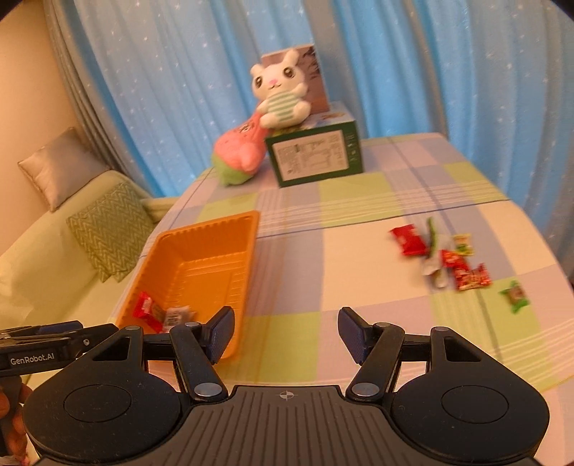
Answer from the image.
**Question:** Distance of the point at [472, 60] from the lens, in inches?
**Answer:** around 20.2 in

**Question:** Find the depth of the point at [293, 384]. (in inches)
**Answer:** around 11.1 in

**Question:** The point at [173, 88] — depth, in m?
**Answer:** around 0.937 m

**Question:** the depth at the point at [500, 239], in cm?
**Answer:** around 33.2 cm

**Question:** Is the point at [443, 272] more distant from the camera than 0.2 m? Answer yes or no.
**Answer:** yes

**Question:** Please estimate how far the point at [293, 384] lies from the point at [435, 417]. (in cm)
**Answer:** around 26.8 cm

